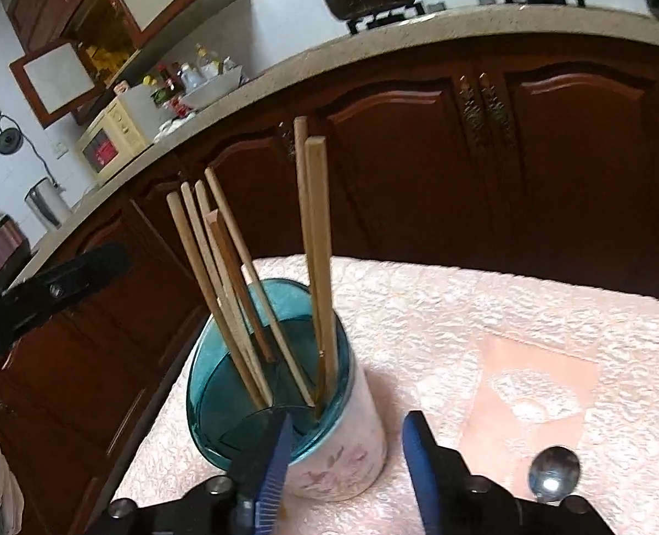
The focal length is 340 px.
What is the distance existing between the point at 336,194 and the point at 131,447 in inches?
47.49

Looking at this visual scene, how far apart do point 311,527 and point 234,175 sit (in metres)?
0.848

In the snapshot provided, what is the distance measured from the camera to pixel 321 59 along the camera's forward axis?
1.850 ft

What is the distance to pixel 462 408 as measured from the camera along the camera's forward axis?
23.5cm

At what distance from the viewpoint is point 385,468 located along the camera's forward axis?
227 mm

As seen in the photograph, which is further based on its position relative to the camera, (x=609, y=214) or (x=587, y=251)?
(x=587, y=251)

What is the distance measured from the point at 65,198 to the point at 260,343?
68.06 inches

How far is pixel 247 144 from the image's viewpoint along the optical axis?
0.791 meters

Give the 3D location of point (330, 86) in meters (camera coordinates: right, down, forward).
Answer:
(-0.002, -0.369, 0.618)

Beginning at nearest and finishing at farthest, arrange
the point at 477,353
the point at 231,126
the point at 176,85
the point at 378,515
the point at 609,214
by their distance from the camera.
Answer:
the point at 378,515
the point at 477,353
the point at 609,214
the point at 231,126
the point at 176,85

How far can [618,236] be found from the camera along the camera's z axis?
539mm

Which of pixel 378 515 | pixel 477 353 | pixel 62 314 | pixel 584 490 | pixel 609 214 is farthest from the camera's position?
pixel 62 314

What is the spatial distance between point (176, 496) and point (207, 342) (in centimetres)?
19.9

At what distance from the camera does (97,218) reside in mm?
1022

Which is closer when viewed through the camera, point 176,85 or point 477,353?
point 477,353

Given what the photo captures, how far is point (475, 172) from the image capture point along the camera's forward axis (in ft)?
2.052

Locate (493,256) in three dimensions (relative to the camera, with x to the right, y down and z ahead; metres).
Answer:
(0.383, -0.038, 0.739)

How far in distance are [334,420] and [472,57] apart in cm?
60.3

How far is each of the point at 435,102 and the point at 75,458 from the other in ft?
5.001

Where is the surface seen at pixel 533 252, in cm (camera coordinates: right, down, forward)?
(46.0, -5.4, 67.7)

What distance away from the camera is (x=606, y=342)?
189 mm

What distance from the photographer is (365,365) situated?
0.990 ft

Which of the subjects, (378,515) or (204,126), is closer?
(378,515)
